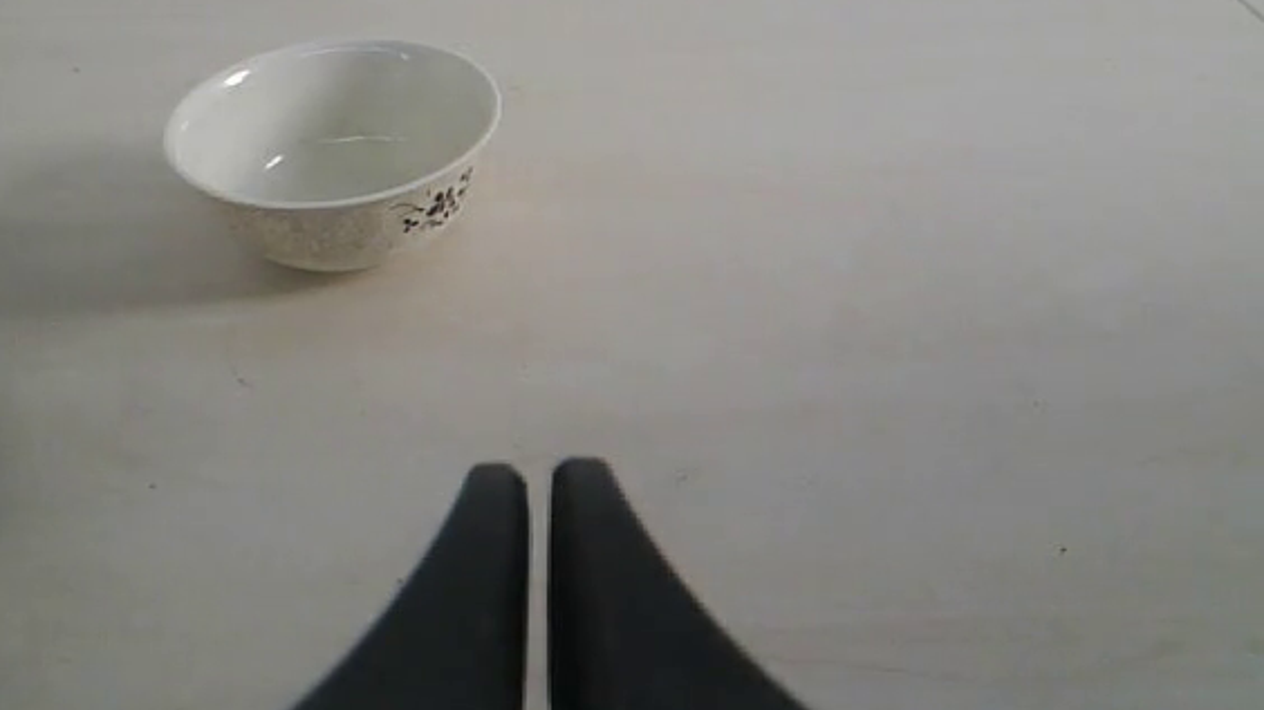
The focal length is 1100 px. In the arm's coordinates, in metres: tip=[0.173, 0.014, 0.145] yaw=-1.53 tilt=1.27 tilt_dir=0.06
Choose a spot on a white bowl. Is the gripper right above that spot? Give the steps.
White bowl: at (337, 151)
Where the gripper would land: below the image
Error right in the image: about -0.092 m
Error up in the image: about 0.322 m
Image right, in the arm's axes = (cos(yaw), sin(yaw)) = (cos(-1.53), sin(-1.53)) = (0.041, -0.999)
Image up, in the arm's axes = (-sin(yaw), cos(yaw)) = (0.999, 0.041)
Move = error right * image right + error up * image up = -0.092 * (0.041, -0.999) + 0.322 * (0.999, 0.041) = (0.318, 0.105) m
Target = tip + move = (0.173, 0.014) + (0.318, 0.105) = (0.491, 0.119) m
Length of the move = sqrt(0.318^2 + 0.105^2) = 0.335 m
Lined up (within 0.02 m)? 0.335 >= 0.02, so no
